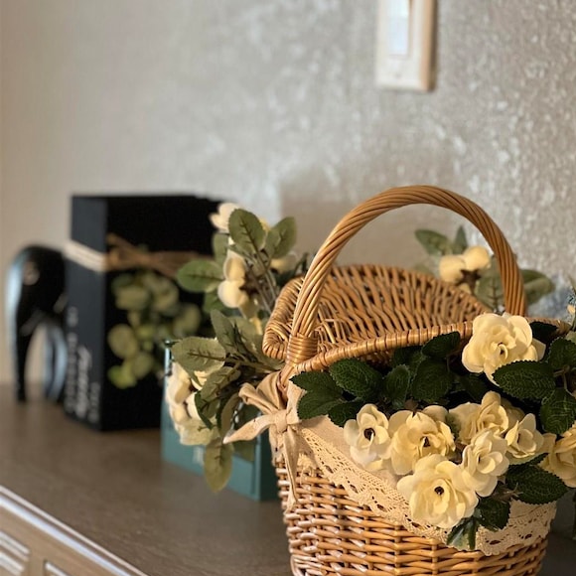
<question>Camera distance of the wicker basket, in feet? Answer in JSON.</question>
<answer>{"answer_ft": 4.0}</answer>
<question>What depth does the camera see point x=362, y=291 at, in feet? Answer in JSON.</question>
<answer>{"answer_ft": 4.3}</answer>
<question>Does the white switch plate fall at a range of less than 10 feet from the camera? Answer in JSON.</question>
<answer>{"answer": true}</answer>
